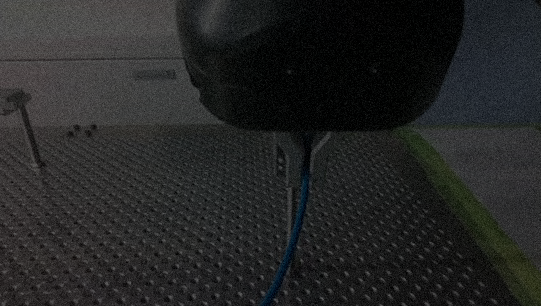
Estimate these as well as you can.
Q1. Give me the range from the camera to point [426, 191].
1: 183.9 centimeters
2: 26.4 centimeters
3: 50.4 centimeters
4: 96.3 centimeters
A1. 3

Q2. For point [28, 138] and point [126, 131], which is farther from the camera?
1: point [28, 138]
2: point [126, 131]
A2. 2

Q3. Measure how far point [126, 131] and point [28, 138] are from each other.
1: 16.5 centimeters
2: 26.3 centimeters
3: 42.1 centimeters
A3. 1

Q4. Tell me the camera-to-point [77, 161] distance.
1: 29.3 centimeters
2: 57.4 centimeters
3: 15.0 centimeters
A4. 2

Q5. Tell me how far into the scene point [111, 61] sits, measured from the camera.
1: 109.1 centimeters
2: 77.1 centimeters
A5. 1

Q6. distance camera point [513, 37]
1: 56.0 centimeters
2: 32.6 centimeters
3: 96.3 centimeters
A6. 3

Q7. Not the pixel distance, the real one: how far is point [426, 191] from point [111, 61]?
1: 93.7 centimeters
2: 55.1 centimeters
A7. 1

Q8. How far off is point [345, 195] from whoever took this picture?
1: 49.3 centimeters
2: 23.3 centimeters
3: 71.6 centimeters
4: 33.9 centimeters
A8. 1

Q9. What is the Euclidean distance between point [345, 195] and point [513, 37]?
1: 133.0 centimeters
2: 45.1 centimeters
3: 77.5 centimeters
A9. 3

